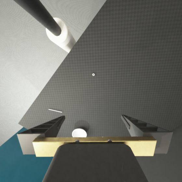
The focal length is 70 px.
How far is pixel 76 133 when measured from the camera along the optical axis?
1.536 feet

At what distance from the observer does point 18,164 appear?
52.8 cm

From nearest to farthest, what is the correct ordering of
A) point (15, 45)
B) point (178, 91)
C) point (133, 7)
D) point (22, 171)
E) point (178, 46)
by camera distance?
point (133, 7) → point (178, 46) → point (178, 91) → point (22, 171) → point (15, 45)

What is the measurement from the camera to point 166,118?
42.9 cm

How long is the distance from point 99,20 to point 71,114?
475 millimetres

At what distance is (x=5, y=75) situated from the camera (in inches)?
43.10

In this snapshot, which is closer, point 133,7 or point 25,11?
point 133,7

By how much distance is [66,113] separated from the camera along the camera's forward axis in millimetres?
431

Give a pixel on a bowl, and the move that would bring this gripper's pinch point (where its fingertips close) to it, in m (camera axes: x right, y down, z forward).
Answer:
[79, 133], offset (-0.078, 0.223, 0.330)

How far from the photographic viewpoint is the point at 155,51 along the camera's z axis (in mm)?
329

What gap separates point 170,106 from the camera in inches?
15.95

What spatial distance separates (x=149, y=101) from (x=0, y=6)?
5.962ft

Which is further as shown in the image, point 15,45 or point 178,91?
point 15,45

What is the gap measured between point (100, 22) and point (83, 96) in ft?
1.120

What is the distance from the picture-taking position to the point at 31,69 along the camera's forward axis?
106.2cm

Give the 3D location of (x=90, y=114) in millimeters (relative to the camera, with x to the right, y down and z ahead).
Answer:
(-1, 136, 429)

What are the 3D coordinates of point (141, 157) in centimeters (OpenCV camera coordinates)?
(38.6, 50.4, 54.8)

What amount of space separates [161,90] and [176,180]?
19.03 inches
